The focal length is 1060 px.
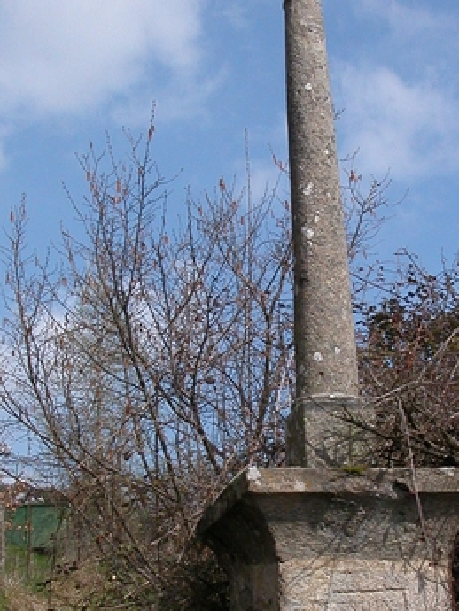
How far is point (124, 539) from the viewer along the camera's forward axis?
5.84 metres

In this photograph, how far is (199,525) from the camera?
412 cm

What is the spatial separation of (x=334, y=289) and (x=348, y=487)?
2.90 ft

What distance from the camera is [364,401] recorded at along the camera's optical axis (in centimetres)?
391

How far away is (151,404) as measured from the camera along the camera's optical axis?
671 cm

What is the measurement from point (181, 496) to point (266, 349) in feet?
4.78

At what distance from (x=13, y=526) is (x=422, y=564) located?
939 cm

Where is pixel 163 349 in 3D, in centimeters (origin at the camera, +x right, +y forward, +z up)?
(-43, 704, -30)

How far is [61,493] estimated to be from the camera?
692 cm

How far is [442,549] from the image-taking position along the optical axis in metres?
3.73

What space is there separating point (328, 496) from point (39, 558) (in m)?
9.89

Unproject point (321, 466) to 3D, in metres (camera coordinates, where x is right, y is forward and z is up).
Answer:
(0.32, 3.70, -0.57)

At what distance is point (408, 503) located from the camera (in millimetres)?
3682

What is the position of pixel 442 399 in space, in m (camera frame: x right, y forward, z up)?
(0.79, 3.91, -0.35)

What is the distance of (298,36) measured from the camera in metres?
4.61

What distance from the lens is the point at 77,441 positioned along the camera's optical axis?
20.9 ft
